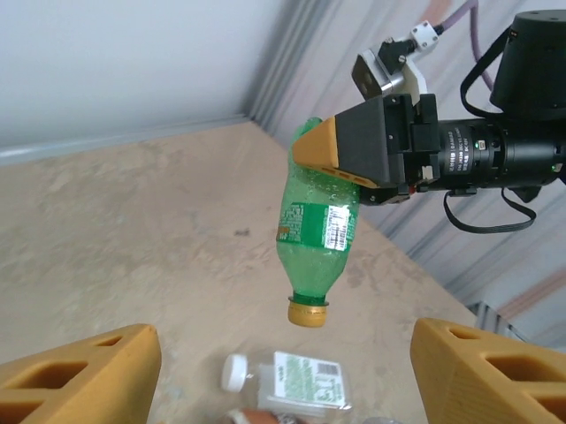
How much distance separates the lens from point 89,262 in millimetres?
439

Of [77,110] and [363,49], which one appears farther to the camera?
[363,49]

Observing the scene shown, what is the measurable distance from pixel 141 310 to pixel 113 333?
0.375 m

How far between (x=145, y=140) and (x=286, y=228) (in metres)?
0.501

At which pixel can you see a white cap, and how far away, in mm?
(234,374), 379 mm

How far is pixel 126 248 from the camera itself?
0.478 m

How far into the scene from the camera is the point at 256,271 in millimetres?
552

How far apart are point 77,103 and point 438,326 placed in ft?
2.301

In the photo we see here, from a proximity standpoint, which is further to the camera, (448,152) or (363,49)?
(363,49)

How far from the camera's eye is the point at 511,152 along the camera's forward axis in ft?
0.822

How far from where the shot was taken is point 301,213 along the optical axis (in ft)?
0.853

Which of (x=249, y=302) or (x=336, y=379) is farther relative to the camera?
(x=249, y=302)

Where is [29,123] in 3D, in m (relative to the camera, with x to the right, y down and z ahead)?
(-0.421, -0.146, 0.574)

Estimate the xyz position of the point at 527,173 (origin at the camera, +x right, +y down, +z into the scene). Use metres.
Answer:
(0.187, -0.027, 0.257)

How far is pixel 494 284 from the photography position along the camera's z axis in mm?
758

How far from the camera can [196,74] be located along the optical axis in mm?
782

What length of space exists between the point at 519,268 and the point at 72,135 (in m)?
0.941

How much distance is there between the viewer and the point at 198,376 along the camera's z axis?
0.399m
